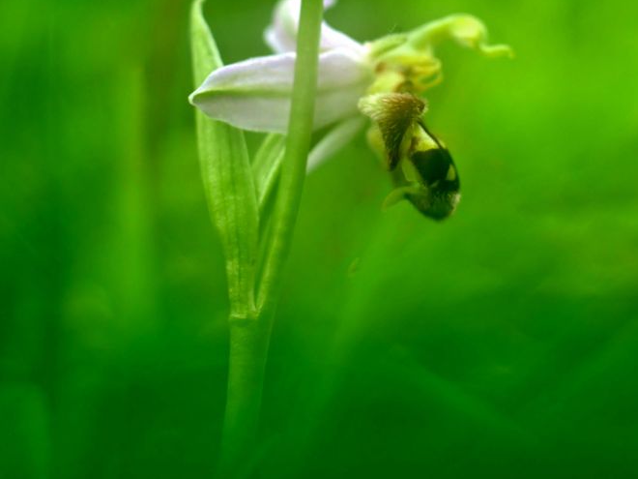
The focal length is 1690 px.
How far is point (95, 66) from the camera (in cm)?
11.5
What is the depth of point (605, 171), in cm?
10.4
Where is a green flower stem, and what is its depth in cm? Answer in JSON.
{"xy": [304, 60], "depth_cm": 11.4}
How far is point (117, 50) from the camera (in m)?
0.118
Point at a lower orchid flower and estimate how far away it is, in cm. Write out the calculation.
Pixel: (355, 96)
Edges: (216, 70), (424, 110)
Size in pixels = sqrt((424 - 216)^2 + (110 - 70)^2) = 212 px
Physical size ≈ 1.5 cm
Distance from the camera = focal length * physical size / size in pixels = 1690 * 1.5 / 212 = 12.0 cm
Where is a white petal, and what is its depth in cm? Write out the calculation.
Pixel: (273, 91)
Edges: (189, 101), (369, 81)
Size in pixels = sqrt((369 - 189)^2 + (101 - 81)^2) = 181 px
Physical size ≈ 1.3 cm
Distance from the camera = focal length * physical size / size in pixels = 1690 * 1.3 / 181 = 12.1 cm
